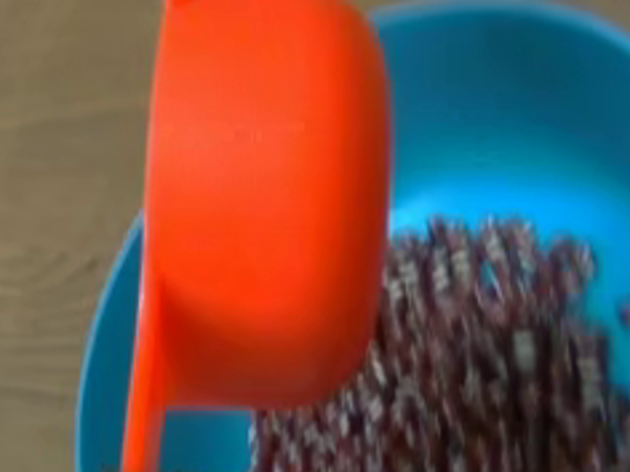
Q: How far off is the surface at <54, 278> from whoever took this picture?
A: 45.5 centimeters
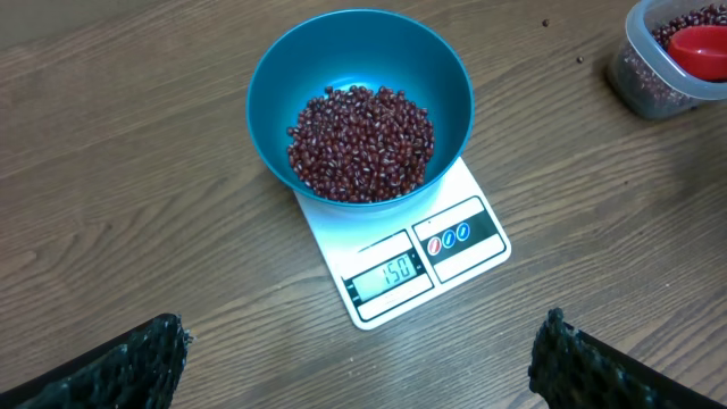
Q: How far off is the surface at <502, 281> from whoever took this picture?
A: 33.0 centimeters
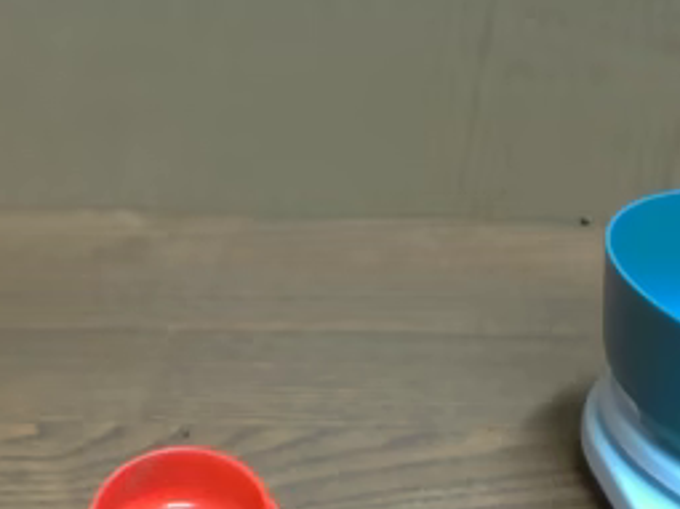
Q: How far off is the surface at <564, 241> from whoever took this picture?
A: 61.3 centimeters
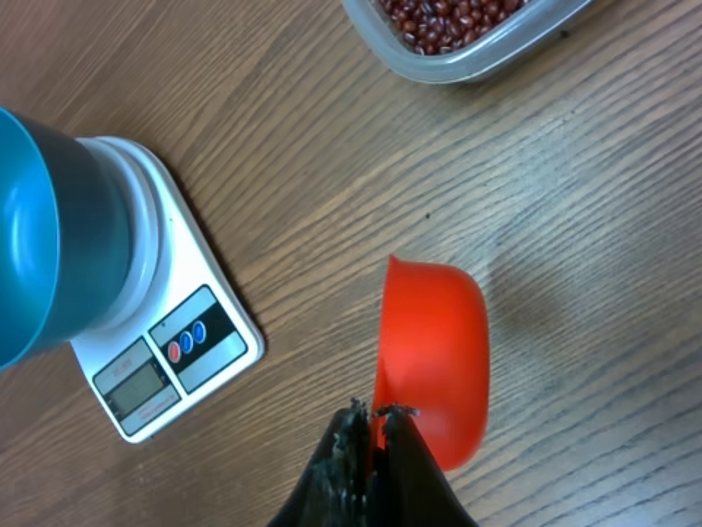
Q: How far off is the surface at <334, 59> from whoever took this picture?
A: 31.1 centimeters
